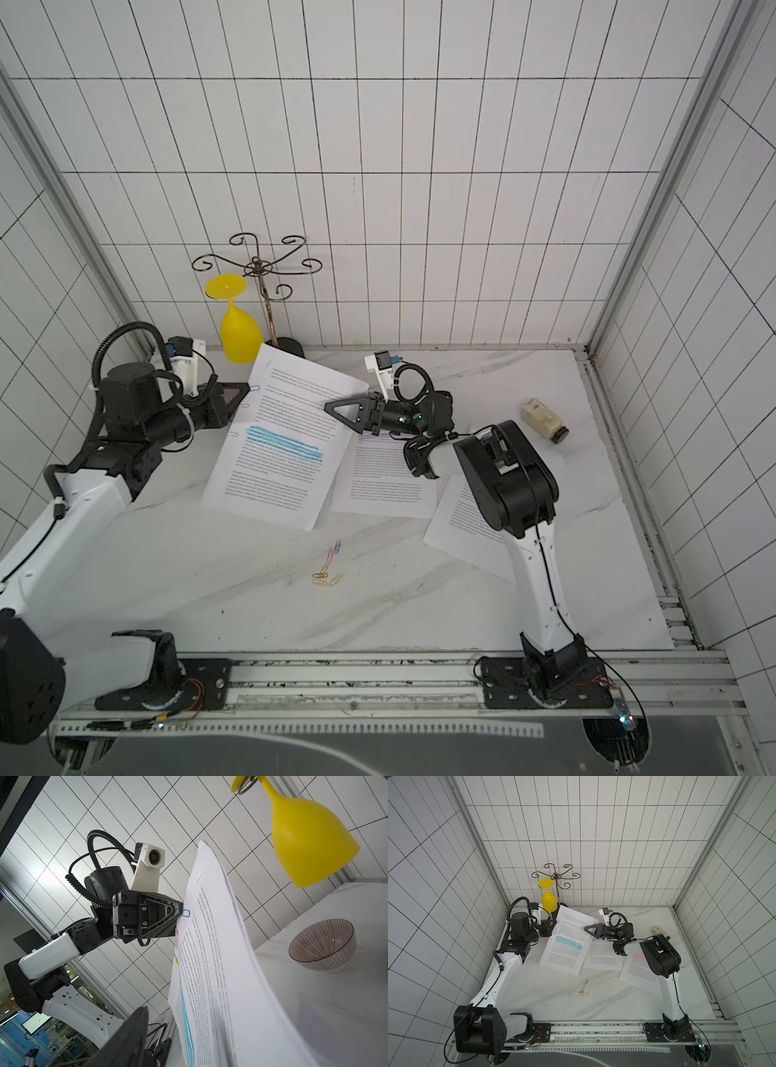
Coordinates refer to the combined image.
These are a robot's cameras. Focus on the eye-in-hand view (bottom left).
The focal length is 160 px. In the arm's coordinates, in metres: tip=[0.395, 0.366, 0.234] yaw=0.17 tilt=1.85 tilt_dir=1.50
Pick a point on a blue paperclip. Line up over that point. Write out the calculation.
Blue paperclip: at (186, 914)
Spot straight below the gripper: (219, 1035)
Error right in the image ~ 0.016 m (measured parallel to the ground, though from here the point appears left of the landing spot)
Error up in the image ~ 0.113 m
Image right, in the arm's axes = (cos(yaw), sin(yaw)) = (cos(0.17), sin(0.17)) = (0.986, 0.169)
Image up, in the arm's axes = (-sin(yaw), cos(yaw)) = (-0.169, 0.986)
Move = error right * image right + error up * image up = 0.016 * (0.986, 0.169) + 0.113 * (-0.169, 0.986) = (-0.003, 0.114) m
New position = tip + move = (0.395, 0.366) + (-0.003, 0.114) = (0.392, 0.480) m
Length of the move = sqrt((-0.003)**2 + 0.114**2) = 0.114 m
Lined up before the move (within 0.02 m)? 0.114 >= 0.02, so no
